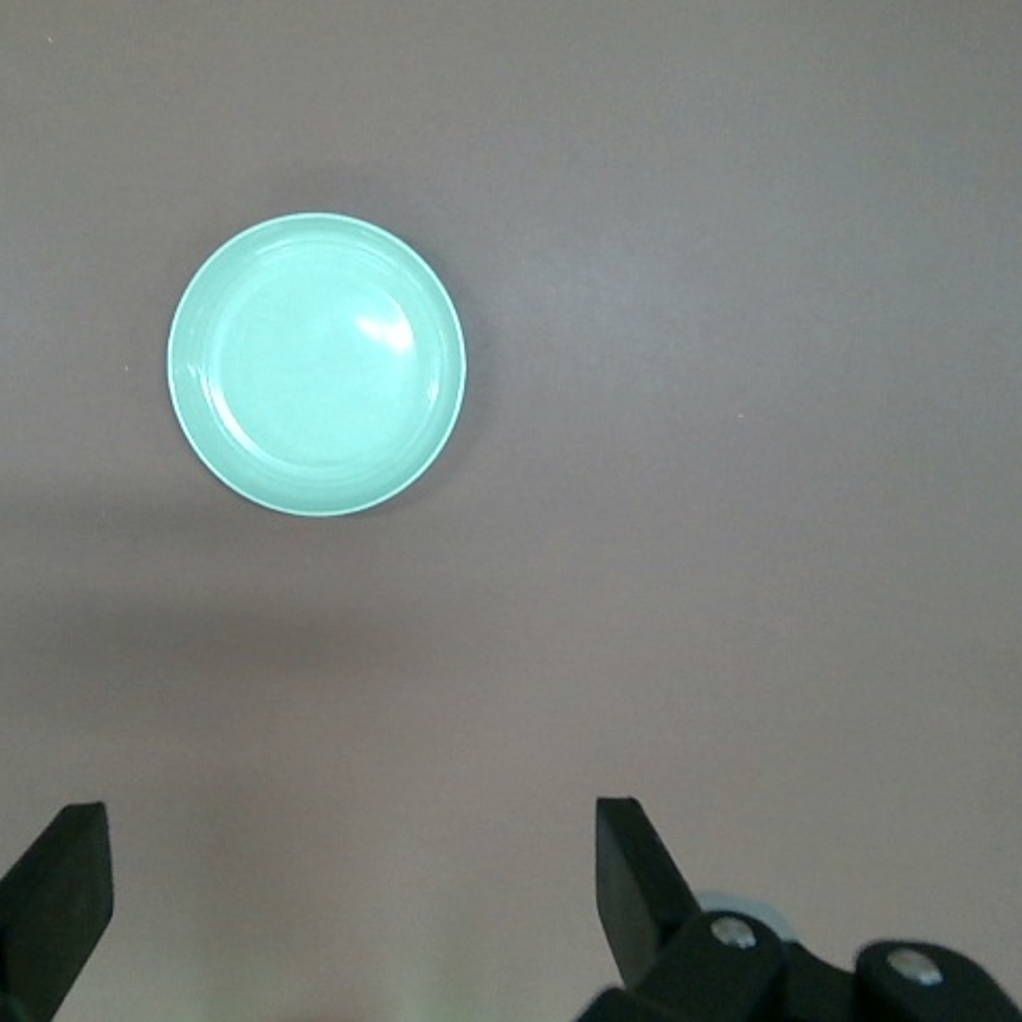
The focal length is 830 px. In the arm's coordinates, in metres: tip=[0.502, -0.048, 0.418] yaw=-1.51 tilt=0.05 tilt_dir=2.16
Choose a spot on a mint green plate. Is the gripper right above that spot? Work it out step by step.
Mint green plate: at (314, 331)
Where the gripper would land: (412, 514)
Offset right in the image ≈ -0.065 m
Offset up in the image ≈ 0.127 m
Image right, in the arm's axes = (cos(yaw), sin(yaw)) = (cos(-1.51), sin(-1.51)) = (0.061, -0.998)
Image up, in the arm's axes = (-sin(yaw), cos(yaw)) = (0.998, 0.061)
Move = offset right × image right + offset up × image up = -0.065 × (0.061, -0.998) + 0.127 × (0.998, 0.061) = (0.123, 0.073) m
Target = tip + move = (0.502, -0.048) + (0.123, 0.073) = (0.625, 0.025) m
Distance to move = √(0.123² + 0.073²) = 0.143 m
Lined up (within 0.02 m)? 0.143 ≥ 0.02, so no
